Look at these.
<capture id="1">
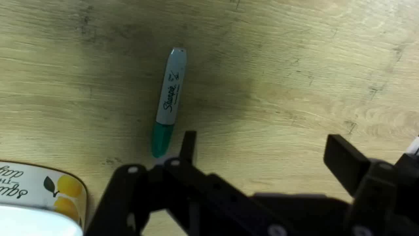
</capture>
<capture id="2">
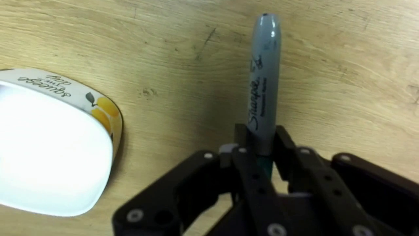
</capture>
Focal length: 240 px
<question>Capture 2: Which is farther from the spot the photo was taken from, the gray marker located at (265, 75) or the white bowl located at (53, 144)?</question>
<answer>The white bowl is further away.</answer>
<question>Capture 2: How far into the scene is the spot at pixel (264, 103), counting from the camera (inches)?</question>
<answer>About 5.7 inches from the camera.</answer>
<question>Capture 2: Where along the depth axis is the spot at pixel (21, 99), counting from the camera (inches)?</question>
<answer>Maybe 12.0 inches.</answer>
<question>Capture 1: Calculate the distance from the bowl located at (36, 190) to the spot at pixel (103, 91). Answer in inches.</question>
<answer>Close to 4.7 inches.</answer>
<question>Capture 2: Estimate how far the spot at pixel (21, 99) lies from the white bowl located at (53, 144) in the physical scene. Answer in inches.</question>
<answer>Estimated: 2.8 inches.</answer>
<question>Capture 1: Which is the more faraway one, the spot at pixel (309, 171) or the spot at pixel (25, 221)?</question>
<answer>The spot at pixel (309, 171) is farther.</answer>
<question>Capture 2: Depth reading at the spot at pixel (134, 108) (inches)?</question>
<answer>Roughly 12.6 inches.</answer>
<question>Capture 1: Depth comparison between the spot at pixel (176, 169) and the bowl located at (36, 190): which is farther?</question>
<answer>The more distant is the bowl located at (36, 190).</answer>
